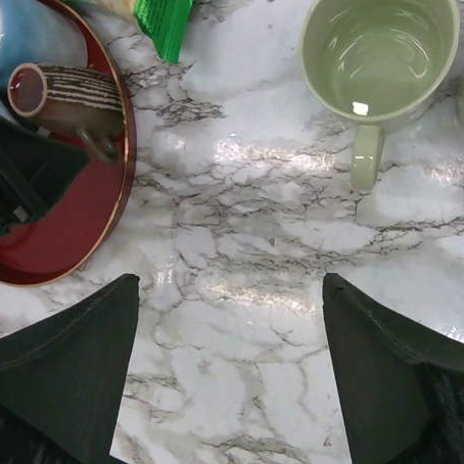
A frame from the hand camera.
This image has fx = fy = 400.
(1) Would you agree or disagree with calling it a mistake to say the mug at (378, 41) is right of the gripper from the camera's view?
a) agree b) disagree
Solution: b) disagree
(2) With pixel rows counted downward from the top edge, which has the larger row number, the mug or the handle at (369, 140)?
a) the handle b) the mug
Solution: a) the handle
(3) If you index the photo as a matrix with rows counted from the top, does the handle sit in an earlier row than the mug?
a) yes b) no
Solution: b) no
